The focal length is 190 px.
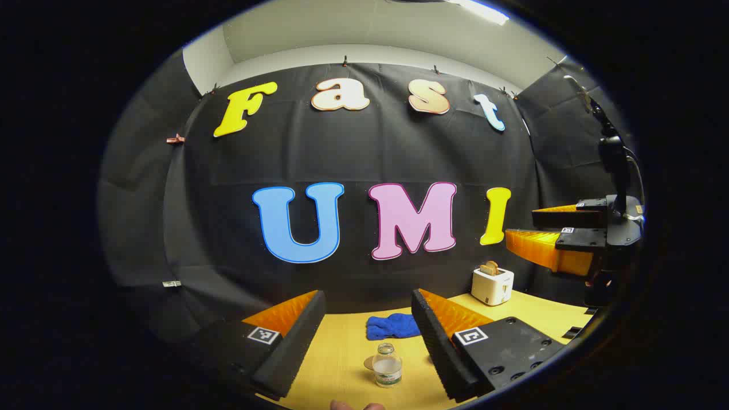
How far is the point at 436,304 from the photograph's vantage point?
0.344 ft

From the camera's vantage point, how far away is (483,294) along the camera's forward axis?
61.8cm

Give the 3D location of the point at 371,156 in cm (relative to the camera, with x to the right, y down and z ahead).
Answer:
(2.3, -19.8, 64.3)

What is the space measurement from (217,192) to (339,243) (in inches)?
21.38

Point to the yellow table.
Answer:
[336,366]

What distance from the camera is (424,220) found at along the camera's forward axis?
26.03 inches

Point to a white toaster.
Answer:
(492, 284)

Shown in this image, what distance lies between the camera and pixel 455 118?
0.68 m

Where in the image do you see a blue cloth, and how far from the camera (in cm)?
(393, 325), 56.0 cm

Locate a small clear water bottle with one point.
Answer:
[387, 366]

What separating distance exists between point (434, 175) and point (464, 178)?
14.9 cm

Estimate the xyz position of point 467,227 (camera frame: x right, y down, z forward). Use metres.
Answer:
(0.433, 0.108, 0.692)

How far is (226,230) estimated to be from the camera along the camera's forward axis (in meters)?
0.57

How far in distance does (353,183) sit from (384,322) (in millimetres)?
625

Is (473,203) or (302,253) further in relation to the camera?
(473,203)

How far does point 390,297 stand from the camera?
67.7 centimetres

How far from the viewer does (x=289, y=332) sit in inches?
2.84

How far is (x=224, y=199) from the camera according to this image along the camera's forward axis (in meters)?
0.56

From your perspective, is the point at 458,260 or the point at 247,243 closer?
the point at 247,243

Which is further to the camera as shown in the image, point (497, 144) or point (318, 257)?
point (497, 144)

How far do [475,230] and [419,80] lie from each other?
83.9 cm
